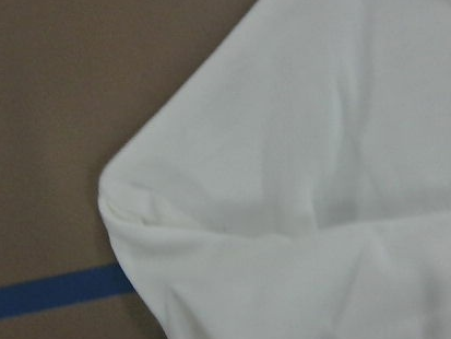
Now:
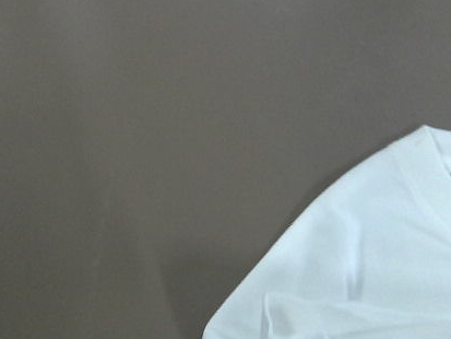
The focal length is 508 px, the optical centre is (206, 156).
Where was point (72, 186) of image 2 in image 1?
out of view
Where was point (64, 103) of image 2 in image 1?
out of view
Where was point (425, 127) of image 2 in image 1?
out of view
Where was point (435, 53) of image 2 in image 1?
out of view
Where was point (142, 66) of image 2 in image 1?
out of view
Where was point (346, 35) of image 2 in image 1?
out of view
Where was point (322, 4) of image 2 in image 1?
out of view
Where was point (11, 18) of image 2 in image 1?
out of view
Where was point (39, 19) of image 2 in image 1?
out of view
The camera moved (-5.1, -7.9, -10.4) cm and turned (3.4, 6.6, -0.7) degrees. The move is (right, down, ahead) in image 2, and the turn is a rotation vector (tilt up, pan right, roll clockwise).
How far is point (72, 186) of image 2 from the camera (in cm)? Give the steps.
Same point in image 1: out of view, so can't triangulate
Estimated depth ≈ 29.0 cm
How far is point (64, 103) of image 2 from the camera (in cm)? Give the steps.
Same point in image 1: out of view, so can't triangulate
Estimated depth ≈ 30.3 cm
